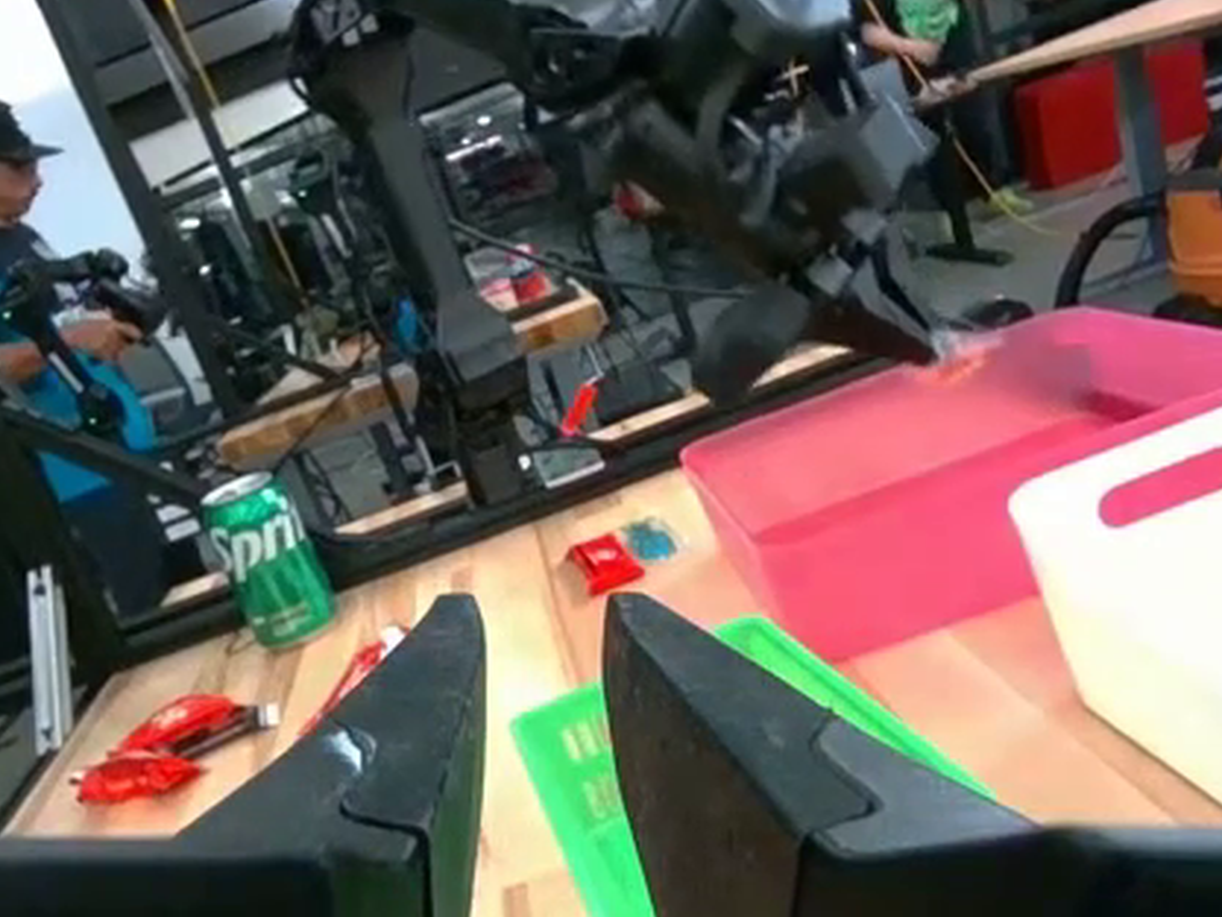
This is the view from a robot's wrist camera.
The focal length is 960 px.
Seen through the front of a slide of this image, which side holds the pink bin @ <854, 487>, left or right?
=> right
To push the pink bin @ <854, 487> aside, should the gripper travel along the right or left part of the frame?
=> right
